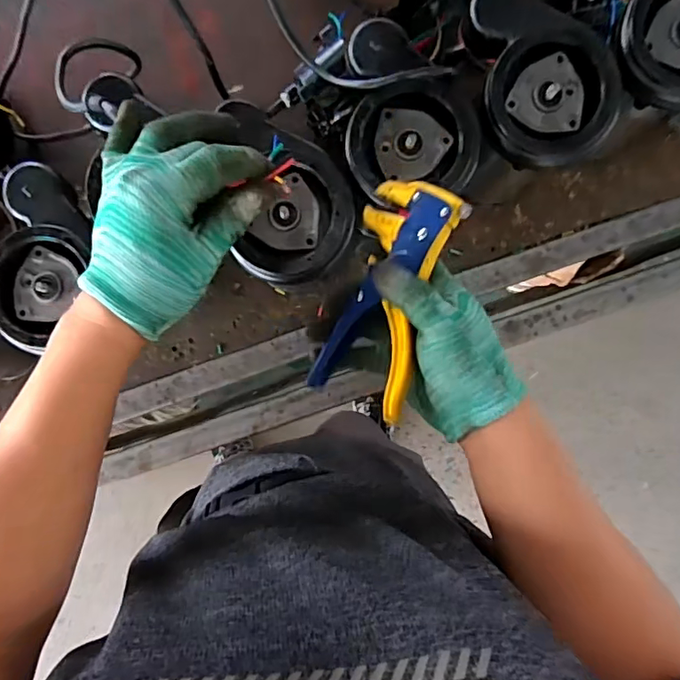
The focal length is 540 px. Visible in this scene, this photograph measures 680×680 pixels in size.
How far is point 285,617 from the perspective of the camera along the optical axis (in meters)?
0.281

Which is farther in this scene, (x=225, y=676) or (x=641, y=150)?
(x=641, y=150)

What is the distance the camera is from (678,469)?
149.7 centimetres

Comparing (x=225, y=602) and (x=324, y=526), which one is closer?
(x=225, y=602)

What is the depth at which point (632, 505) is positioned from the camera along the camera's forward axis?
4.572ft

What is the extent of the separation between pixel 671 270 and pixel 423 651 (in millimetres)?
615

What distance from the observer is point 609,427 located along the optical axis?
1398 millimetres

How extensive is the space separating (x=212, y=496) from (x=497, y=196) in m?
0.472

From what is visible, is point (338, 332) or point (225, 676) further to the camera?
point (338, 332)

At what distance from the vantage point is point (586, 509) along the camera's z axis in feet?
1.208

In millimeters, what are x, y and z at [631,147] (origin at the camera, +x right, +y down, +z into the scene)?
(339, -222, 672)

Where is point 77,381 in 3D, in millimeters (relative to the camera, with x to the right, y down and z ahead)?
(-161, 26, 318)

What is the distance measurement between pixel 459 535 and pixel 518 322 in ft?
1.163

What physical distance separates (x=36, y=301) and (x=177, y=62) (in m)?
0.352

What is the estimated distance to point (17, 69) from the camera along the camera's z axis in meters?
0.644

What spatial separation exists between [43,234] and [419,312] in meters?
0.347

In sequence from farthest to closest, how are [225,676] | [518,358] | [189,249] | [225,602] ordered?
[518,358] → [189,249] → [225,602] → [225,676]

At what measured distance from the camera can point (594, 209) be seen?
0.687m

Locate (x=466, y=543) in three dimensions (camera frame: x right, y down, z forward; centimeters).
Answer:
(9.0, 14.7, 38.2)

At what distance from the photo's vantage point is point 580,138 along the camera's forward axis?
0.505 m

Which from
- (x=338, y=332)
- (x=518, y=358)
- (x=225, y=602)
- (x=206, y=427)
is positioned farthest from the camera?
(x=518, y=358)

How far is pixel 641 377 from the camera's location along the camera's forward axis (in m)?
1.495

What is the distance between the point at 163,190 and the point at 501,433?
10.54 inches
